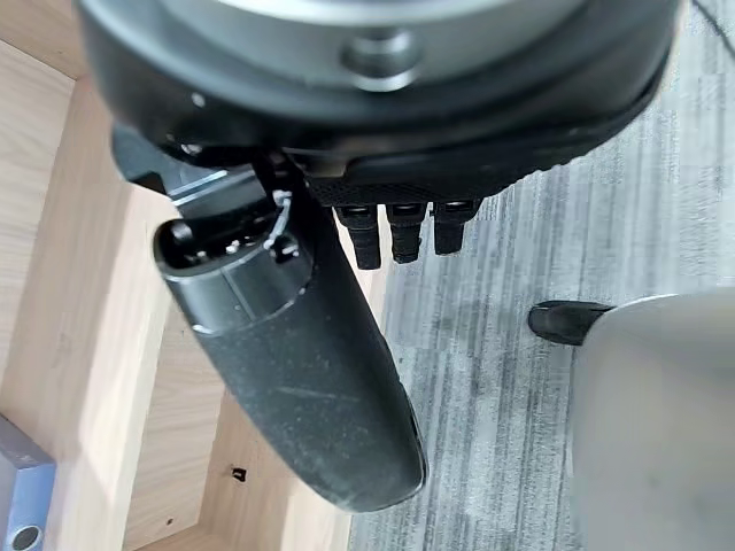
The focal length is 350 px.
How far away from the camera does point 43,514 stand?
0.346 metres

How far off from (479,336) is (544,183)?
0.952ft

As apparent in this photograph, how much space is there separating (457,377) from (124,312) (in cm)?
51.4

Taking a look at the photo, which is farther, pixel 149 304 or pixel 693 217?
pixel 693 217

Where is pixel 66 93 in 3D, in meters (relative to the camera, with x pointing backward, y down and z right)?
(-0.460, -0.261, -0.404)

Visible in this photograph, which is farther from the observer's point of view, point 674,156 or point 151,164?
point 674,156

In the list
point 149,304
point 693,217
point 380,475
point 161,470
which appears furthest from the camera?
point 161,470

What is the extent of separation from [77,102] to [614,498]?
65.6 centimetres

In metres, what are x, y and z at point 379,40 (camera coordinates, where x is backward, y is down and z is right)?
(-0.046, -0.033, 0.002)

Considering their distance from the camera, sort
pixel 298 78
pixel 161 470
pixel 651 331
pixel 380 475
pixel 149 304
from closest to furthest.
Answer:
1. pixel 298 78
2. pixel 380 475
3. pixel 651 331
4. pixel 149 304
5. pixel 161 470

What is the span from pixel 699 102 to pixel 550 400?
1.662 feet

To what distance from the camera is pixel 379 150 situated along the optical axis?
0.062m

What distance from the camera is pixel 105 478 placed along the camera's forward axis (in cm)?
30.7

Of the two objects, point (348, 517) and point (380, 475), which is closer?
point (380, 475)

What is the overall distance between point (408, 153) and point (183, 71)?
0.036 m

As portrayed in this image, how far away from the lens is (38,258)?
430 millimetres

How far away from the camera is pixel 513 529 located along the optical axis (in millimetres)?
564

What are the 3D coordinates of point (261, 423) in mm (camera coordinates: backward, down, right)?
(-85, 33, -26)

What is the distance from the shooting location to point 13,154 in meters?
0.426

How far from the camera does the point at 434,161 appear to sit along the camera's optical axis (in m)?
0.064

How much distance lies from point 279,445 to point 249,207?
0.197 feet

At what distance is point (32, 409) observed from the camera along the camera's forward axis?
0.387 m

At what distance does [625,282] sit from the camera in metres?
0.534
